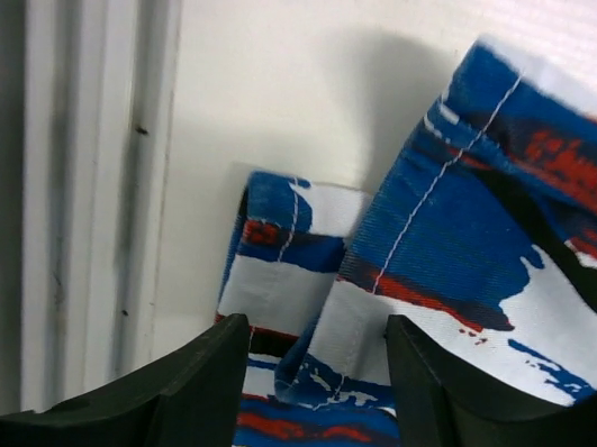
Operator: Slicing the image top to bottom at a point between the metal rail seen at (82,225) and the leg hems seen at (443,248), would the leg hems seen at (443,248) be in the right or left half?
Robot: right
Operator: If a gripper meant to grasp the rightmost of the metal rail seen at (82,225) or the leg hems seen at (443,248) in the image slipped onto the other one, which did it end up grasping?
Robot: the metal rail
